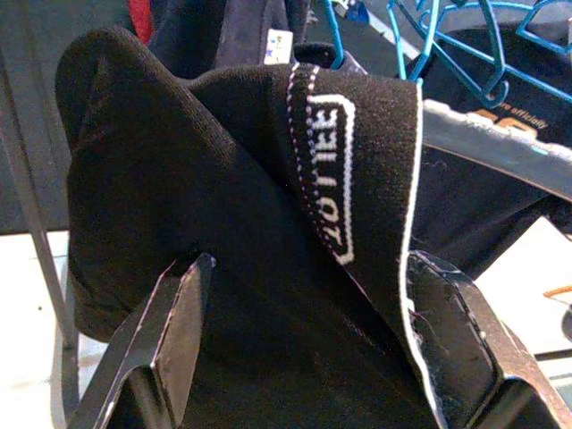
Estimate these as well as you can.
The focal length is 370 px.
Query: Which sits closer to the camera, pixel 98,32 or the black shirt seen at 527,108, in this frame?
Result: Pixel 98,32.
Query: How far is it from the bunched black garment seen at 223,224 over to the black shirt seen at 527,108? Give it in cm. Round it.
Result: 68 cm.
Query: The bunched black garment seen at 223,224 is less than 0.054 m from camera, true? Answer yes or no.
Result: No.
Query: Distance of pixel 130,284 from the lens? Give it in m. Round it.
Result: 0.12 m.
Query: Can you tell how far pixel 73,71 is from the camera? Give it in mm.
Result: 97 mm.
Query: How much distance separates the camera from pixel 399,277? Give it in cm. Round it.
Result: 7 cm.
